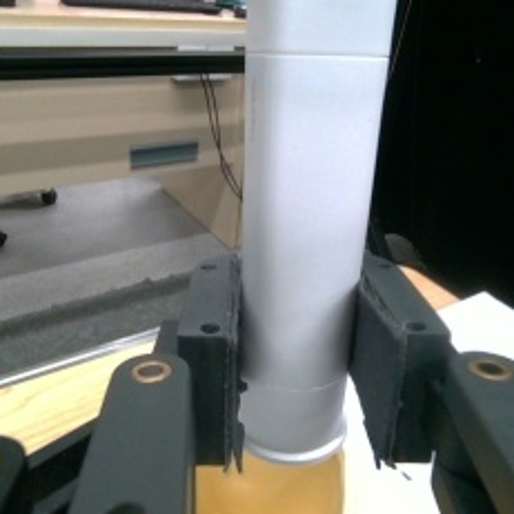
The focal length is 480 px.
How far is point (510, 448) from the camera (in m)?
0.054
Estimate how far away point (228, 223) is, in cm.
170.6
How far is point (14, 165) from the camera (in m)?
1.191
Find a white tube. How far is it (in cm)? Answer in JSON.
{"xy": [319, 41], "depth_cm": 7.3}
